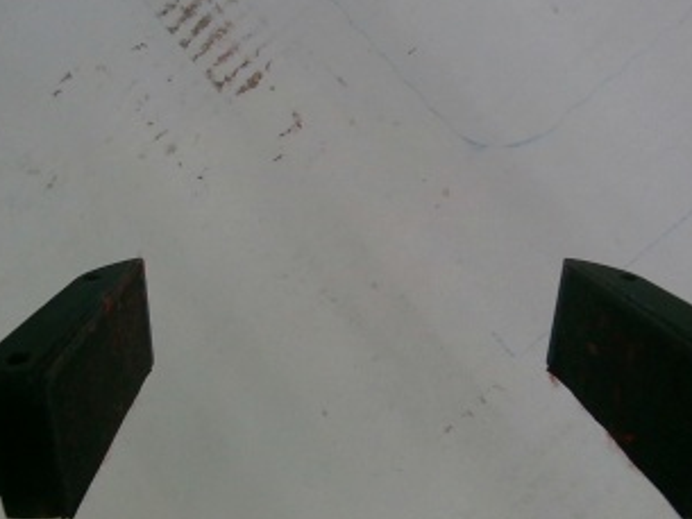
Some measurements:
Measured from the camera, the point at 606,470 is 25.5cm away.
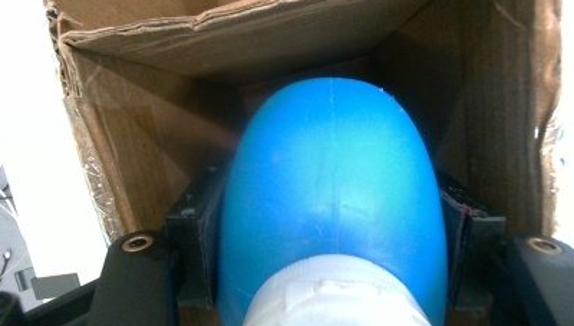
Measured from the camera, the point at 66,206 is 27.3cm away.
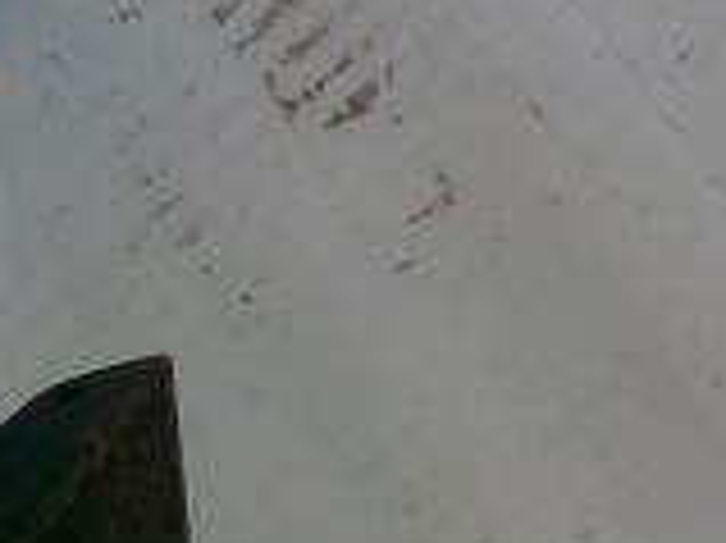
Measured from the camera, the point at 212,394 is 29.1cm away.
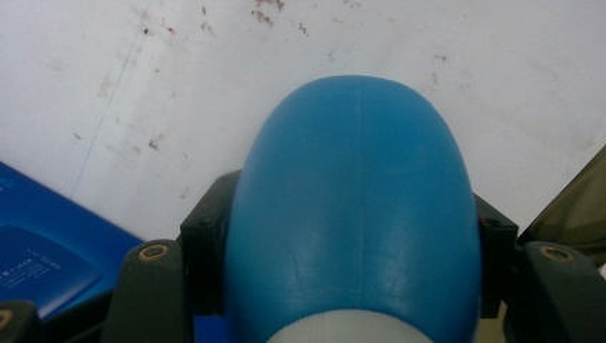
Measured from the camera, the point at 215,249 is 7.6cm away.
